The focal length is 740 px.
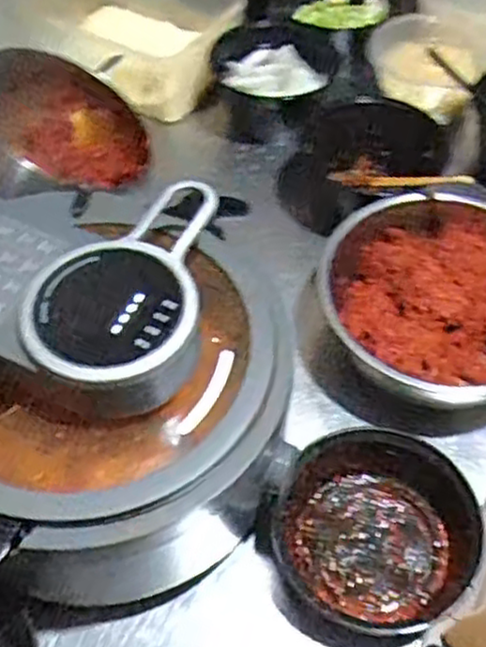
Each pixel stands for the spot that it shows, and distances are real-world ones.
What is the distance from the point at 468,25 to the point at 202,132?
412 mm

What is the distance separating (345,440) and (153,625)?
224mm

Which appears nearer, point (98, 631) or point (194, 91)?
point (98, 631)

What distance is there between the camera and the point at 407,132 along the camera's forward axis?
877 millimetres

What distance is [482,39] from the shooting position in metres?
1.023

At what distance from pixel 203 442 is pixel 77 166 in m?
0.449

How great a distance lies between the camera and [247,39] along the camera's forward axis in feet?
3.270

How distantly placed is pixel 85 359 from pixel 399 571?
0.334 m

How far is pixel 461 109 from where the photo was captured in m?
0.968

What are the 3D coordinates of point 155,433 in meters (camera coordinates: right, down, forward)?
(-0.061, 0.076, 0.518)

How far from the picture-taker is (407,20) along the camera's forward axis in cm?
102.9

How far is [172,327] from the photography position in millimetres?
496

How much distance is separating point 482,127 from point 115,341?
727 millimetres

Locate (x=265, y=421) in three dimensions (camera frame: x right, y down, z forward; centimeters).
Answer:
(1.6, 7.0, 53.0)

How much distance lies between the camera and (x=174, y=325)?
1.627 ft

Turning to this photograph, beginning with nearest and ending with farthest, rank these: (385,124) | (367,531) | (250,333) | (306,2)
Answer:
(250,333), (367,531), (385,124), (306,2)

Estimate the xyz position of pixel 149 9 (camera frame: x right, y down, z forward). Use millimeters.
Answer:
(-146, -492, 1140)

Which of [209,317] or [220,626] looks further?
[220,626]

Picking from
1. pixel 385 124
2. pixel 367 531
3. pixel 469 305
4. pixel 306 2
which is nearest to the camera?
pixel 367 531

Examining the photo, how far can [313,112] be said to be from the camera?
90.5cm

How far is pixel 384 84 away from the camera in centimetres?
100.4

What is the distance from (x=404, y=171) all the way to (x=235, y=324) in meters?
0.448

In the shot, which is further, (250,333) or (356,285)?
(356,285)
